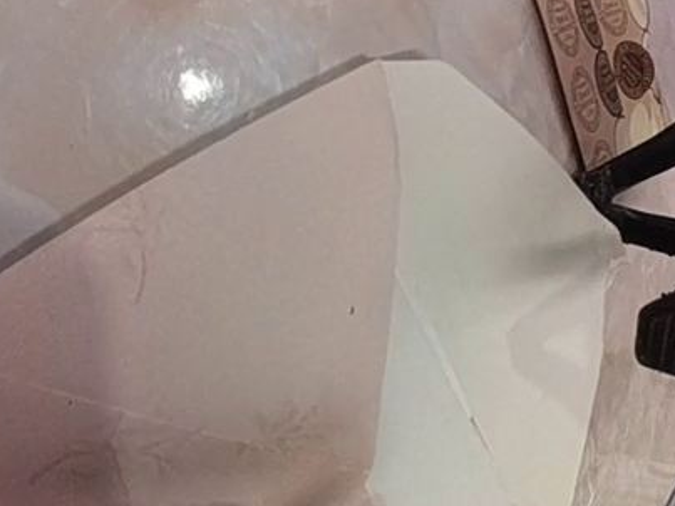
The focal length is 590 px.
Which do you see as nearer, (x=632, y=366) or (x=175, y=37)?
(x=175, y=37)

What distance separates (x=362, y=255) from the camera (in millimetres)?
118

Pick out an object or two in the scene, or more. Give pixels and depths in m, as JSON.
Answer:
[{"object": "envelope", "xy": [245, 354], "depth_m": 0.098}]

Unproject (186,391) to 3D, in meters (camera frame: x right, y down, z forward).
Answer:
(-0.024, 0.022, 0.091)

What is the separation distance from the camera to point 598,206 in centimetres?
18.2

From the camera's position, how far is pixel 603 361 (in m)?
0.204

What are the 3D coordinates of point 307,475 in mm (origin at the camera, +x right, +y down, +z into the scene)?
(-6, 42, 106)

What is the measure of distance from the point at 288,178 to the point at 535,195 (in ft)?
0.282

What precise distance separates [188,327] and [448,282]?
0.066m

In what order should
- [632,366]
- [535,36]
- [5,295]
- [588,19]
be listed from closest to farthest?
[5,295] < [535,36] < [588,19] < [632,366]

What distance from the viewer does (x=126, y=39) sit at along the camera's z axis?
8.5 cm

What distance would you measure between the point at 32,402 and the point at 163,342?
2.3 centimetres

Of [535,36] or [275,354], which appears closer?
[275,354]

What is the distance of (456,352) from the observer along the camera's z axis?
0.137 m

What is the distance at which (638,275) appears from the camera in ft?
0.762

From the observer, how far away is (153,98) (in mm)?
89

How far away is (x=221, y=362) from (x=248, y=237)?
22 mm

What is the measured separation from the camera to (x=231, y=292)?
9.7 centimetres
